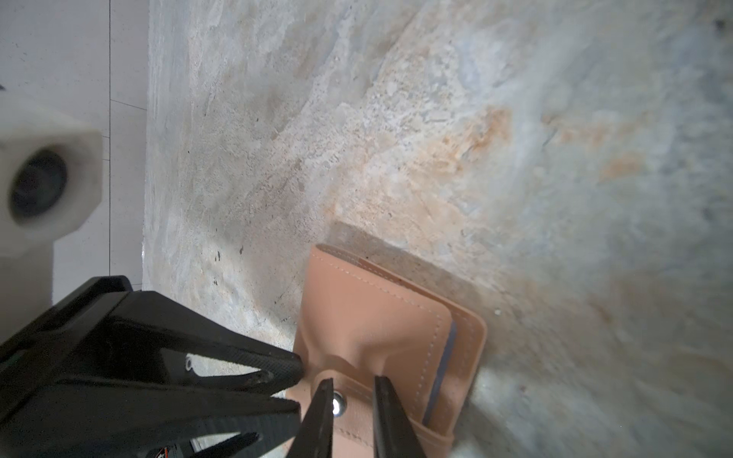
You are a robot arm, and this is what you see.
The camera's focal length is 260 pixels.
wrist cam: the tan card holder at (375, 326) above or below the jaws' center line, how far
up by 12mm
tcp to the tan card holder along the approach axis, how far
20mm
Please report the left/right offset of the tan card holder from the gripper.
right by 10mm
